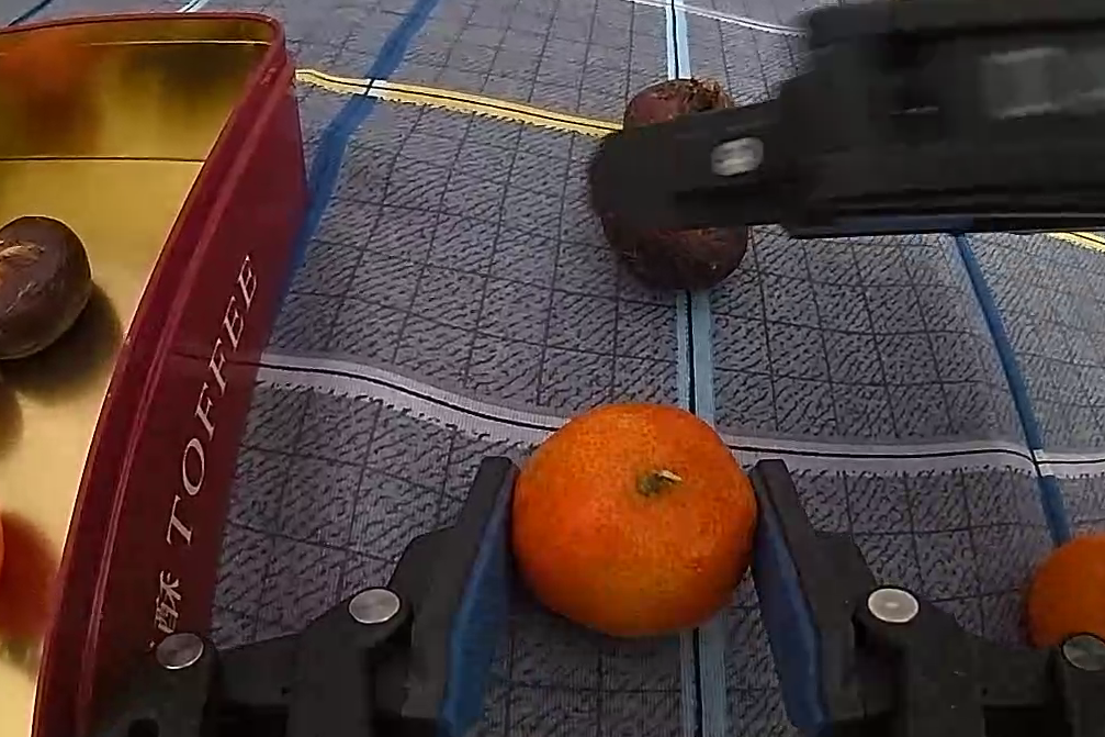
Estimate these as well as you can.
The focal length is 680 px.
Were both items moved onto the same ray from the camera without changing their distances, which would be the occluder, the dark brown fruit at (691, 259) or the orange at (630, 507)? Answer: the orange
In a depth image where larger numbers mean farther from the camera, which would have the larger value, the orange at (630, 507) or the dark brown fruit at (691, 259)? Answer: the dark brown fruit
